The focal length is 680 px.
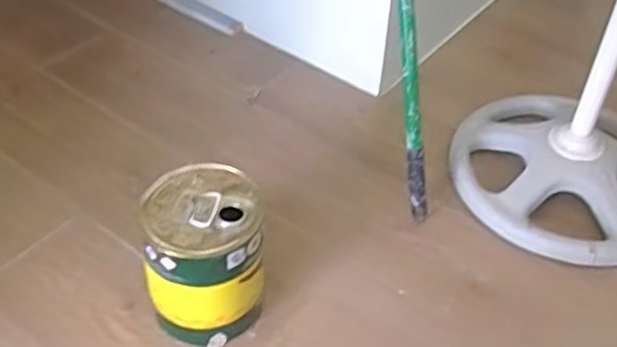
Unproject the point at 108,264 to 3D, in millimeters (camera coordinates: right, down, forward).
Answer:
(-313, 143, 1095)

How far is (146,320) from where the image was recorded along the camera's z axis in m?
1.021

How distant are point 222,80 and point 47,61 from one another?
376mm

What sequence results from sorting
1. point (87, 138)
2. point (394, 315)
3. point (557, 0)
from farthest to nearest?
point (557, 0) → point (87, 138) → point (394, 315)

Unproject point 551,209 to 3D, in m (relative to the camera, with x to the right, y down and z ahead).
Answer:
(0.431, 0.063, 1.197)

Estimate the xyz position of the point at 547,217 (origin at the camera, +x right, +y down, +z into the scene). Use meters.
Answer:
(0.423, 0.077, 1.196)

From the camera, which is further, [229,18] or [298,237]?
[229,18]

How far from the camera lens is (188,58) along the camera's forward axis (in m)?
1.513

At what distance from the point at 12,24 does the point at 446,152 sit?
103.5cm

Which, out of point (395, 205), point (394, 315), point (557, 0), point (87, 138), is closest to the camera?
point (394, 315)

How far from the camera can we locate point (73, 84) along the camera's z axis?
1.415 meters

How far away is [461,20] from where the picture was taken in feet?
5.390

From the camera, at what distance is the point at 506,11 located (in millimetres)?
1819

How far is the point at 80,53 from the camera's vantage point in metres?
1.513

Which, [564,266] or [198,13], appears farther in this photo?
[198,13]

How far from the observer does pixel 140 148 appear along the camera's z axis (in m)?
1.268

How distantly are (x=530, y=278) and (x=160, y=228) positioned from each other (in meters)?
0.608

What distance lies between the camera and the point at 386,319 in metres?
1.031

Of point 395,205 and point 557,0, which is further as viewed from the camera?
point 557,0

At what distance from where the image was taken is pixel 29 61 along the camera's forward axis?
1.478 meters

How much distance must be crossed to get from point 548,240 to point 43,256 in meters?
0.824

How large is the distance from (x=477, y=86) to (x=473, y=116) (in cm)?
15.9
